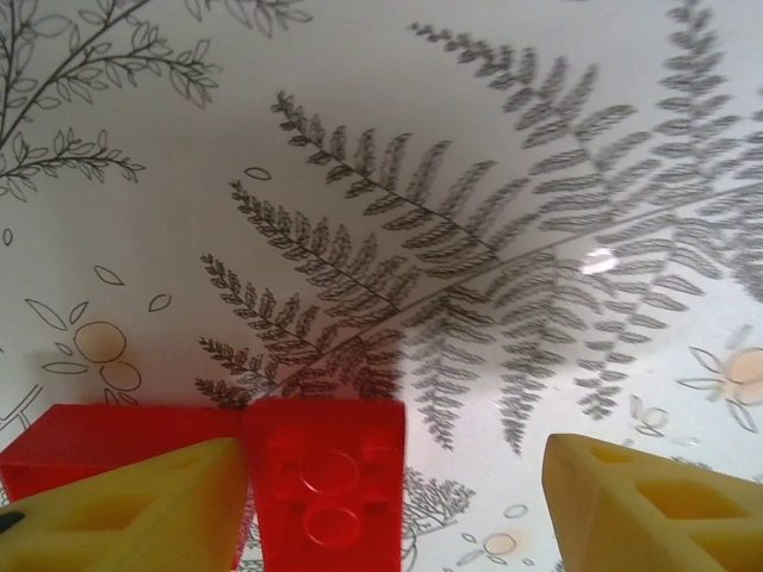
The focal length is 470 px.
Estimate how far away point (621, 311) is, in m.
0.105
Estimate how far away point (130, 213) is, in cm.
9.8
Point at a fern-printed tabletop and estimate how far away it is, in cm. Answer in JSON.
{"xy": [501, 179], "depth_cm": 9.4}
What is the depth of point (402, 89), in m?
0.088
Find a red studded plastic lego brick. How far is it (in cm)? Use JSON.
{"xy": [324, 483], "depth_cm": 9.7}
